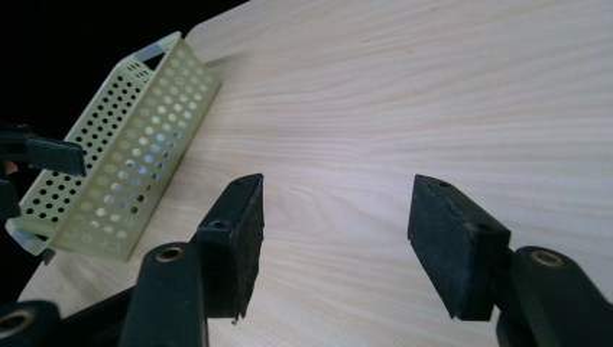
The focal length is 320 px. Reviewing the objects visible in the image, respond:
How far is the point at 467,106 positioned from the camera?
0.208 metres

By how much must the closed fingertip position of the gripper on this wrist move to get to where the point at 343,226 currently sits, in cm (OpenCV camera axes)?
(1.7, 3.0, 10.7)

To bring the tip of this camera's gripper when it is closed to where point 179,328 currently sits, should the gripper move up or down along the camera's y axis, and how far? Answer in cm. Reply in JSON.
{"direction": "down", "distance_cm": 1.7}

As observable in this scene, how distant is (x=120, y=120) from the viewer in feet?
1.745

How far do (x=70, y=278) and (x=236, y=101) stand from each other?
0.337 meters

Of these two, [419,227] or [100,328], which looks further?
[419,227]

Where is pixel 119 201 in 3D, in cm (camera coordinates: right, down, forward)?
(-20.7, 3.2, 34.7)

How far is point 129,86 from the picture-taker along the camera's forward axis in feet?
1.755

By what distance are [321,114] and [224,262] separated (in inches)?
9.17

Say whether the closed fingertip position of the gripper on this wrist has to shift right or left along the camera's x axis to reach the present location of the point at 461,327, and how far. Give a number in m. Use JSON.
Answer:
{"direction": "right", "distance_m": 0.067}

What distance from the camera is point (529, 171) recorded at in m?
0.168

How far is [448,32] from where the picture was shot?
0.812 ft

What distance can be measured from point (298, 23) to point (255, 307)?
340mm

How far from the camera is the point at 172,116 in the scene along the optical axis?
393 mm

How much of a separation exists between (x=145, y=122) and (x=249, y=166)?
150 millimetres

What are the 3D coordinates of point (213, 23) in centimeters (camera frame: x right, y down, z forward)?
(-18.1, -29.2, 61.2)

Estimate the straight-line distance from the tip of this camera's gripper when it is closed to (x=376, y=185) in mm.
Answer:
114

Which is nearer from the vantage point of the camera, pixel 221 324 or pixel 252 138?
pixel 221 324

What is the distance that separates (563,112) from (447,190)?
13.9 centimetres

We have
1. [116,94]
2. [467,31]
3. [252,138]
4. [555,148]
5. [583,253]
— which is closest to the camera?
[583,253]

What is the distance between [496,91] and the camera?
0.200 m

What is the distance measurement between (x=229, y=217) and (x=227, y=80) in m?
0.408

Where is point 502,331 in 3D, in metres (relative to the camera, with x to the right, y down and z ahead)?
(0.039, 0.032, 0.062)

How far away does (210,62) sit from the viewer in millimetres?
518

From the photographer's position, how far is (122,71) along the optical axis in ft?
1.695

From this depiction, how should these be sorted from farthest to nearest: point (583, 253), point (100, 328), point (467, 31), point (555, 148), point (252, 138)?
point (252, 138)
point (467, 31)
point (555, 148)
point (583, 253)
point (100, 328)
